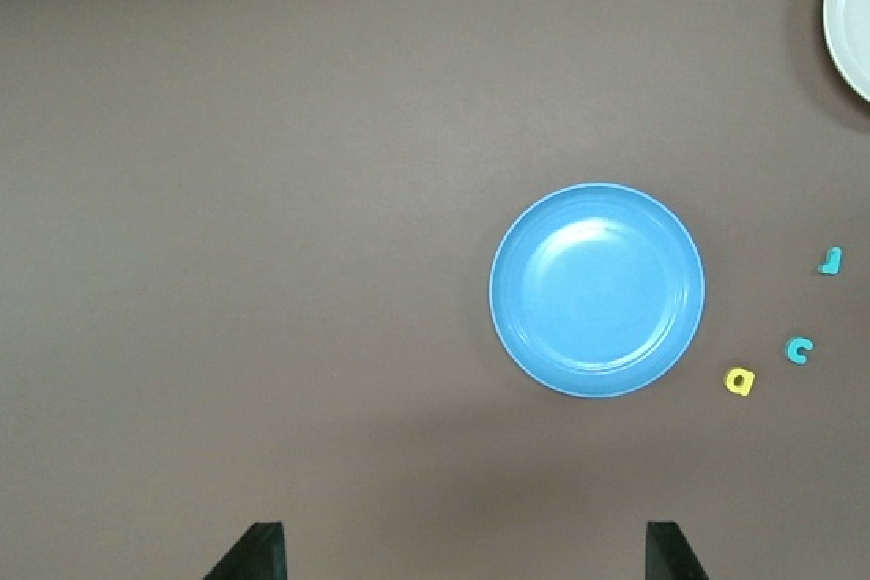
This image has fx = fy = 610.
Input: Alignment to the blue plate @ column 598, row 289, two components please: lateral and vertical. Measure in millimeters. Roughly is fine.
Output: 96 mm right, 40 mm up.
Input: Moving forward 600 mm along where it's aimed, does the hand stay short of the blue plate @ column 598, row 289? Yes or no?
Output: No.
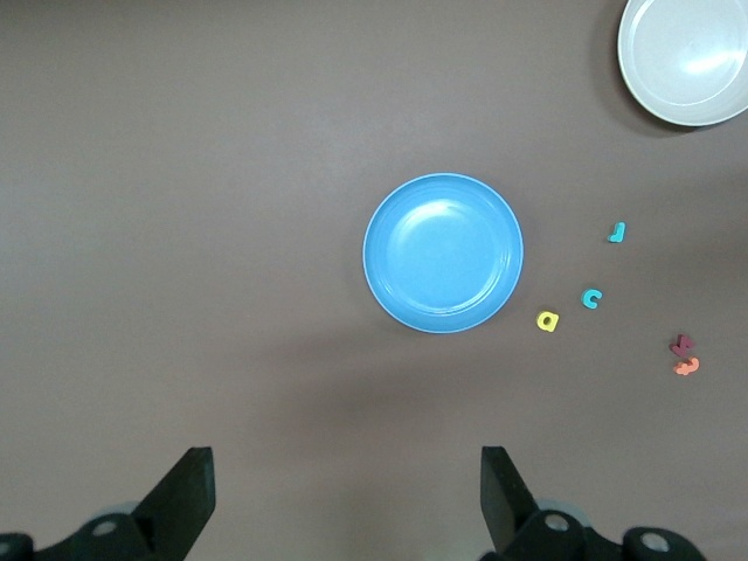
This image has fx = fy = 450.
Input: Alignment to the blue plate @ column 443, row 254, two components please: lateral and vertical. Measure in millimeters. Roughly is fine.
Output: 93 mm right, 66 mm up.
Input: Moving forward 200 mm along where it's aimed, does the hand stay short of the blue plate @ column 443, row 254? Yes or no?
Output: Yes.
